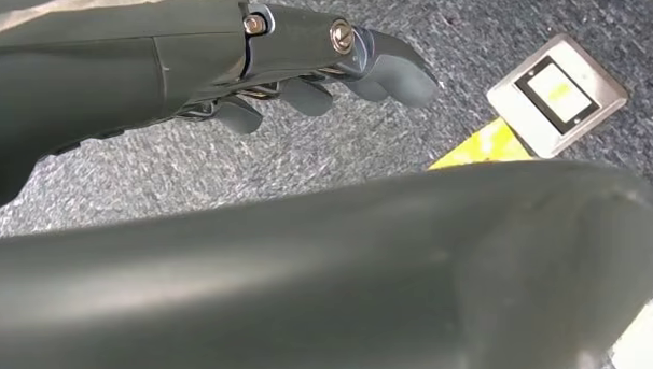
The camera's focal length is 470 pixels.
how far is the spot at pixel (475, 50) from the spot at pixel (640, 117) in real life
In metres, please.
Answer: 0.208 metres
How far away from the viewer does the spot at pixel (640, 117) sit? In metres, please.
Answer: 0.564 metres
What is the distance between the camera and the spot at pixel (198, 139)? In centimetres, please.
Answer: 76.6 centimetres
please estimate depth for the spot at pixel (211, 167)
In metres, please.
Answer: 0.757 metres
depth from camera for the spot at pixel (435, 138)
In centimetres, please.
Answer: 63.7 centimetres
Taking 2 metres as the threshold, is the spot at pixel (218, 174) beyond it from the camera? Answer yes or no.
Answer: no
